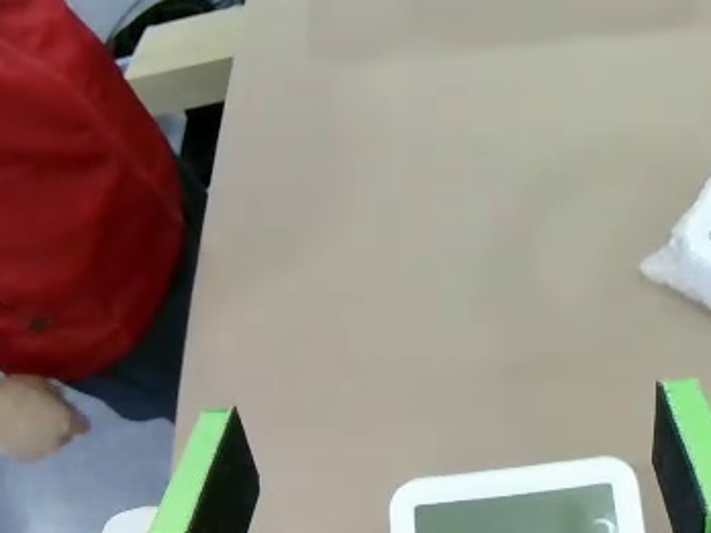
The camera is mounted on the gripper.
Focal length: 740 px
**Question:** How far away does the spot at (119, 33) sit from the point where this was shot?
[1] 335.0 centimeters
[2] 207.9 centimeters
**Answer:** [2]

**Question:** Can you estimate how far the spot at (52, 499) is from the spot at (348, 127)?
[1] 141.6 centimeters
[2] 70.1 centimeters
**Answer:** [1]

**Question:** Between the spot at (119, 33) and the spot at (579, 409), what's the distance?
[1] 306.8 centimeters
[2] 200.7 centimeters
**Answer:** [2]

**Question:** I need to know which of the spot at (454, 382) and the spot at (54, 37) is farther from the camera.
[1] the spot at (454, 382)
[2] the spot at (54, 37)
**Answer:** [2]

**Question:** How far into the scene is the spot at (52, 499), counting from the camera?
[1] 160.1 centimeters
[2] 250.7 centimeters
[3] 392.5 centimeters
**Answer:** [1]

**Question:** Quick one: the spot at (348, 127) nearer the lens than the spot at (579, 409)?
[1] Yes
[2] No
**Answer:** [2]

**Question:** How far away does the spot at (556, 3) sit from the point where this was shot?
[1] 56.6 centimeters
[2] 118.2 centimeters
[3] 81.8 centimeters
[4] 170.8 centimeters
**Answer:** [1]

